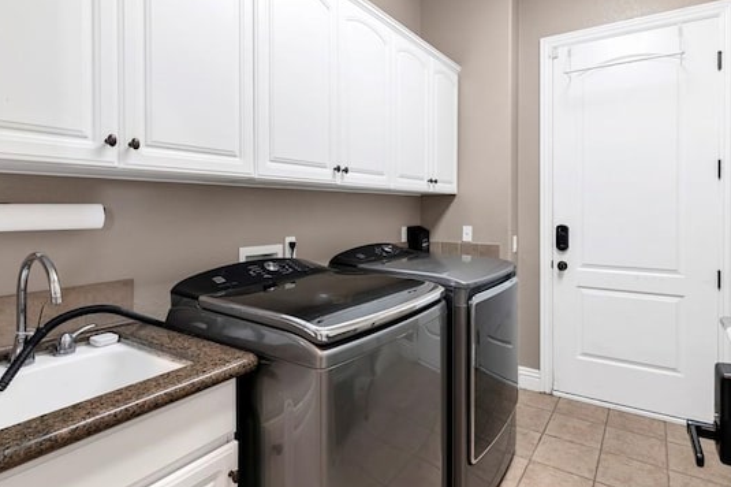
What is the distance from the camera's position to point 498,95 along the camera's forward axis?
2816 millimetres

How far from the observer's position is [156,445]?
95cm

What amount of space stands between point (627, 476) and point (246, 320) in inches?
77.8

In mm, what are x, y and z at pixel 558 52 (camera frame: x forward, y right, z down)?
(2777, 1288, -1271)

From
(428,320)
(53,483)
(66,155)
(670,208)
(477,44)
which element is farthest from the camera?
(477,44)

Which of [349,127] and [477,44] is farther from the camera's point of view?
[477,44]

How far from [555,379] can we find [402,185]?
1757 mm

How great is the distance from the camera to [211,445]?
3.56 feet

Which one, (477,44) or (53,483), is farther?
(477,44)

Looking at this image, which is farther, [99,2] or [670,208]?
[670,208]

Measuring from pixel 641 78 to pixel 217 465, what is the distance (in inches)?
116

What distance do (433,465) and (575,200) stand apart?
2.00 m

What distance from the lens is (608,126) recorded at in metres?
2.63

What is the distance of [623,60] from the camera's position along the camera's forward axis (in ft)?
8.42

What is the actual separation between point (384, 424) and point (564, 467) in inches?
53.2

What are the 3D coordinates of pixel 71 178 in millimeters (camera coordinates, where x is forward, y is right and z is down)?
(1317, -876, -194)

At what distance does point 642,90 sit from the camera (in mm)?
2513

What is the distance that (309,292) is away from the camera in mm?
1456

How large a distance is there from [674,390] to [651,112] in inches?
66.0

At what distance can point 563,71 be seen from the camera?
276 cm

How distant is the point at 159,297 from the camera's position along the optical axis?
153 centimetres

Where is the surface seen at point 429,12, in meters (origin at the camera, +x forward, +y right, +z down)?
(3.12, 0.48, -1.70)

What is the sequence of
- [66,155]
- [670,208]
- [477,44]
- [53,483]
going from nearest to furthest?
1. [53,483]
2. [66,155]
3. [670,208]
4. [477,44]
